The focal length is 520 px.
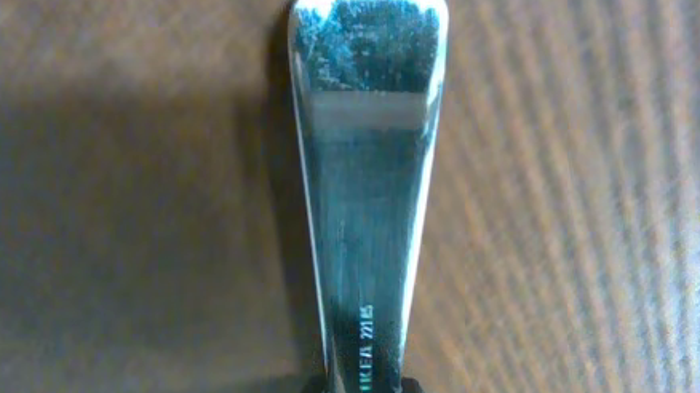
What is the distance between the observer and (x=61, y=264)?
8.6 cm

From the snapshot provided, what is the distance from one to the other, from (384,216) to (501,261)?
0.076 feet

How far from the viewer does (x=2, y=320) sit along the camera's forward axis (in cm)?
9.2

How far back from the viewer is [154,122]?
0.07 m

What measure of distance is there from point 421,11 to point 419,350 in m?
0.06

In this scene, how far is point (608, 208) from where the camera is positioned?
0.263 ft

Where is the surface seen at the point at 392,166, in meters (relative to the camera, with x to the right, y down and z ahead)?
(0.006, -0.004, 0.072)

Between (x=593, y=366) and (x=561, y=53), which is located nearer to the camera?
(x=561, y=53)

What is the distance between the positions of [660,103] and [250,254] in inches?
2.58

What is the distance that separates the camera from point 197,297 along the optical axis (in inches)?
3.50

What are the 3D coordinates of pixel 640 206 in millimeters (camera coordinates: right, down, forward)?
(45, 2, 80)

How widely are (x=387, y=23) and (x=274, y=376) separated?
6.7cm

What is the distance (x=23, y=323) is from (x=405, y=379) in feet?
0.23

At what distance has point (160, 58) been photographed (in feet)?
0.23

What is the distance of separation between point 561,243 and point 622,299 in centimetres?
1.7

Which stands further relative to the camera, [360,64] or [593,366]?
[593,366]

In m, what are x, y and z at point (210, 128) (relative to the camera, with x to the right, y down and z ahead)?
(-0.020, -0.010, 0.075)

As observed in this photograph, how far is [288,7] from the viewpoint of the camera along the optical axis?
6.8 centimetres

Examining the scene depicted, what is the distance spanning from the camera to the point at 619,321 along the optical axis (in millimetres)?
90

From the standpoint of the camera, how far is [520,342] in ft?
0.30
